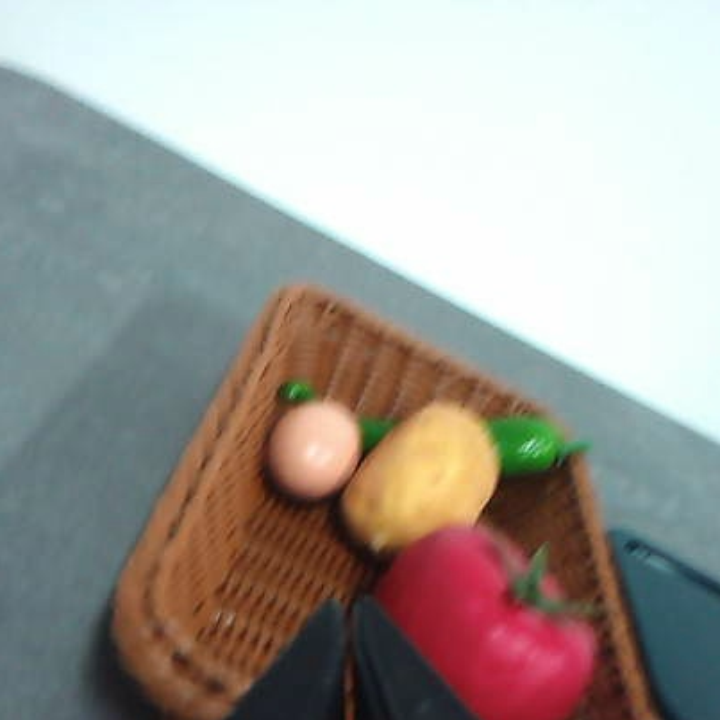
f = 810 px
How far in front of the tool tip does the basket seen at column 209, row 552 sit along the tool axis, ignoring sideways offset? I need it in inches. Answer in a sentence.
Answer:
Depth-wise, along the approach, the basket seen at column 209, row 552 lies in front of the fingers by 6.3 inches.
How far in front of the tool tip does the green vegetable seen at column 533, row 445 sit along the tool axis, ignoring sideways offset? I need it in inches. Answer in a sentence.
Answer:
Depth-wise, along the approach, the green vegetable seen at column 533, row 445 lies in front of the fingers by 12.0 inches.
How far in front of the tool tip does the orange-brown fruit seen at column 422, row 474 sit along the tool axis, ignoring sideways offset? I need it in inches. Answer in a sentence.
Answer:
Depth-wise, along the approach, the orange-brown fruit seen at column 422, row 474 lies in front of the fingers by 8.4 inches.
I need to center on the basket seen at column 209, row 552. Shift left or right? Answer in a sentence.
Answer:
The side of the gripper that the basket seen at column 209, row 552 is on is the left.
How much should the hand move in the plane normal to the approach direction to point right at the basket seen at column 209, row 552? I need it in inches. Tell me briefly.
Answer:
The gripper should go 2.1 inches left and 3.1 inches down.
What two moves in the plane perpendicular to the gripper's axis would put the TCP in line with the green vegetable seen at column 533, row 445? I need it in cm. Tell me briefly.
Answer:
You'd move 9.9 centimetres right and 9.2 centimetres down.
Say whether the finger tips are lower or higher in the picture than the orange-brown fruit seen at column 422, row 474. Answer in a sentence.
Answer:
In the picture, the finger tips appear lower than the orange-brown fruit seen at column 422, row 474.
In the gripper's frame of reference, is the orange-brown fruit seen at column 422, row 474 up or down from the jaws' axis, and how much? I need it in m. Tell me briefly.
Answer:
Shift 0.069 metres down.
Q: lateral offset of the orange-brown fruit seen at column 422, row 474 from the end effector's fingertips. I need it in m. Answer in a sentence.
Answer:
Measured sideways from the fingers, the position of the orange-brown fruit seen at column 422, row 474 is 0.030 metres right.
